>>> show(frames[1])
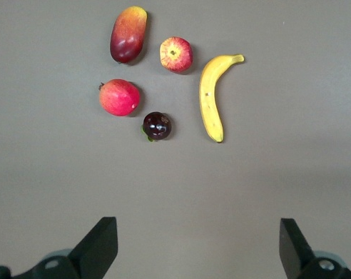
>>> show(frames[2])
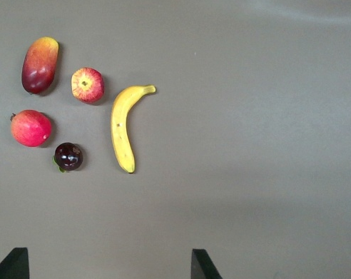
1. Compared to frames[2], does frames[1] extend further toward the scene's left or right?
Left
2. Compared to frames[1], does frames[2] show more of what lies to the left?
No
